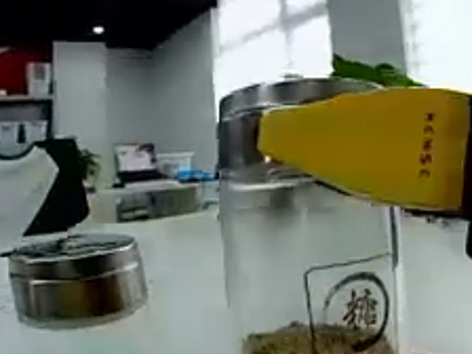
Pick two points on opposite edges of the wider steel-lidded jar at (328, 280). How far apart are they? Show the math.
Physical size ≈ 4.6 cm
Edge pixels: (226, 290), (392, 275)
Apparent size = √((392 - 226)² + (290 - 275)²) = 167 px
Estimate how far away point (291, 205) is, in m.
0.111
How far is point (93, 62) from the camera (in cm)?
496.7
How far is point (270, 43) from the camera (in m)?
3.735
